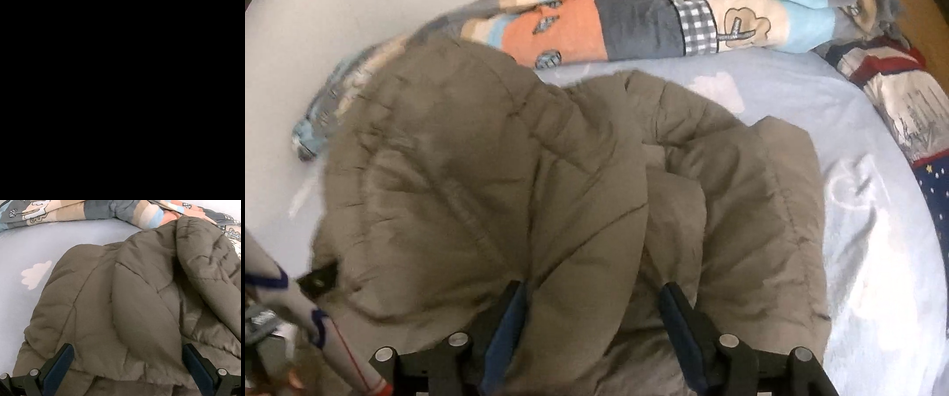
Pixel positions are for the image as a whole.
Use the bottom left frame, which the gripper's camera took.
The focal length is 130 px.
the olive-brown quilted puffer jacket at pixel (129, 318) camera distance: 106 mm
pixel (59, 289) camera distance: 139 mm
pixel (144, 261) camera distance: 125 mm
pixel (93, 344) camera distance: 114 mm
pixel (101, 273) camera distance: 149 mm
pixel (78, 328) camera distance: 120 mm
